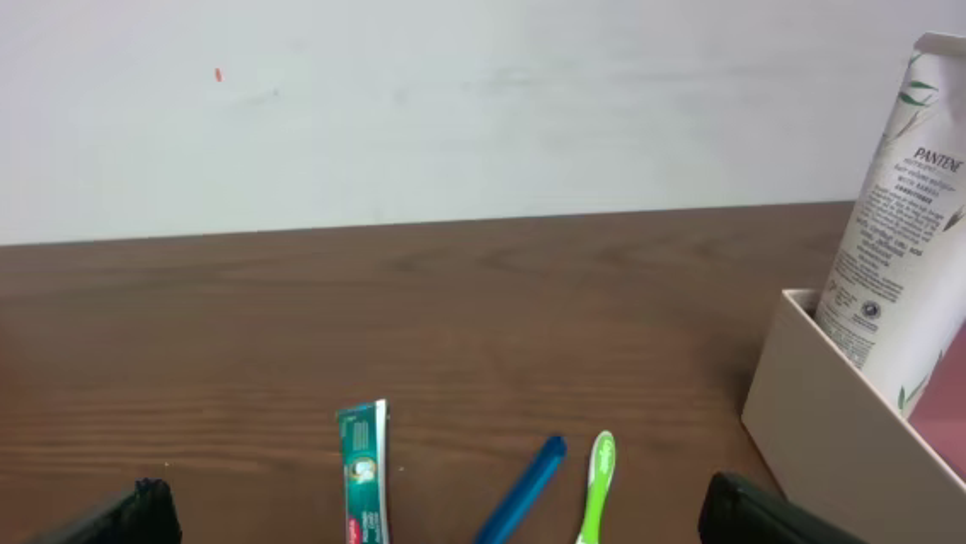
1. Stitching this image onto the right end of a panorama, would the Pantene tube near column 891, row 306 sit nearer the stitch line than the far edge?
no
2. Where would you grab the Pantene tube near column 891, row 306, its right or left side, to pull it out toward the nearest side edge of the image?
right
